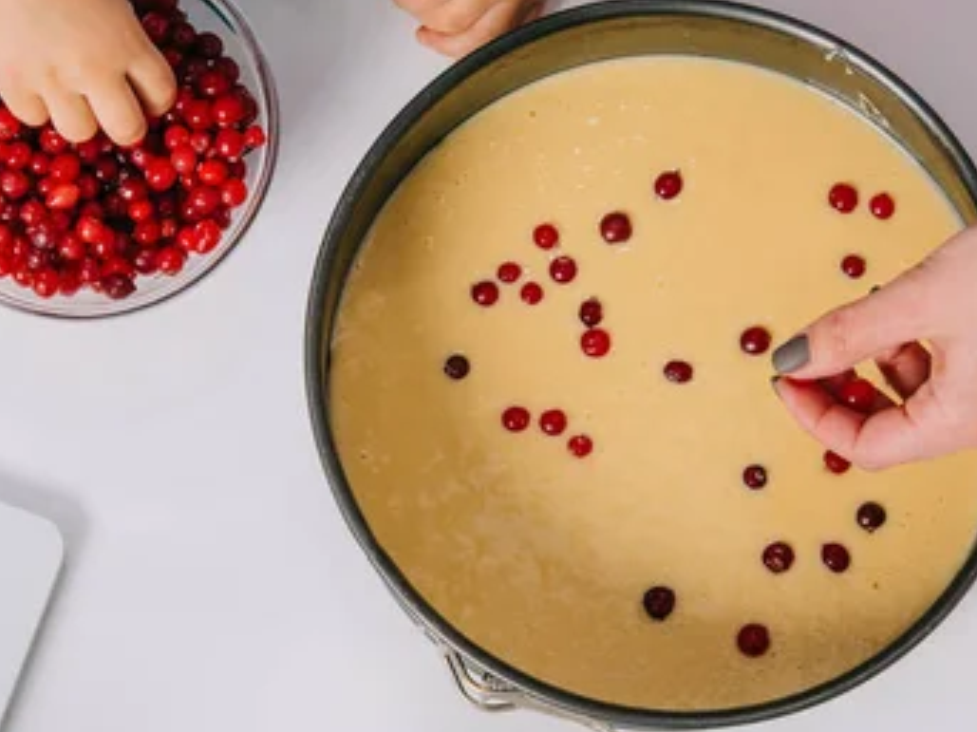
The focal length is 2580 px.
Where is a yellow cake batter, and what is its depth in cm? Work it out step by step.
Position in the image: (645, 428)
Edges: (571, 75), (713, 707)
Apparent span = sqrt((713 - 571)^2 + (707 - 75)^2) = 648 px
Actual span ≈ 22.9 cm
Distance from the camera = focal length * actual span / apparent span = 2580 * 22.9 / 648 = 91.2 cm
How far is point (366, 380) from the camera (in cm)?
90.9
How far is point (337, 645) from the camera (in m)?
0.927
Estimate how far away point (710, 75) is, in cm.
92.2
